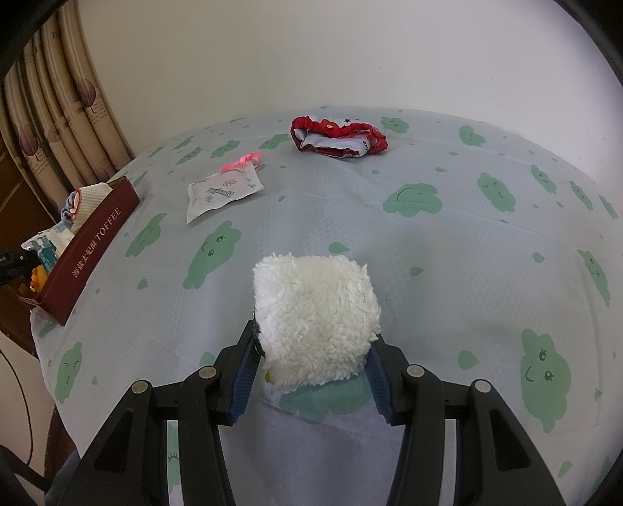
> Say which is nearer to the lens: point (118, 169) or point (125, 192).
Point (125, 192).
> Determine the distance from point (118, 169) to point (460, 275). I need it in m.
Approximately 1.098 metres.
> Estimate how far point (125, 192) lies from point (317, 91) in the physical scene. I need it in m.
Approximately 0.381 metres.
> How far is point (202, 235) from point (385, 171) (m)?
Approximately 0.187 metres.
